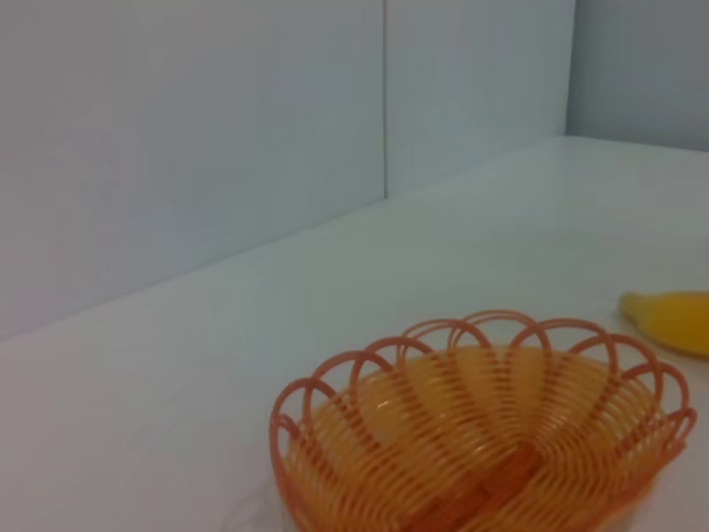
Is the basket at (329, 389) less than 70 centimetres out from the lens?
Yes.
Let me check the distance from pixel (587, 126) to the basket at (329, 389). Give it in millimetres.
Straight line: 727 millimetres.
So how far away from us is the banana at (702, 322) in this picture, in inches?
I'd say 16 inches.
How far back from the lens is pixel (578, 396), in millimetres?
342 millimetres from the camera.
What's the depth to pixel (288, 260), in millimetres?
It's 571 millimetres away.
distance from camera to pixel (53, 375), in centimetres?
Its depth is about 42 centimetres.
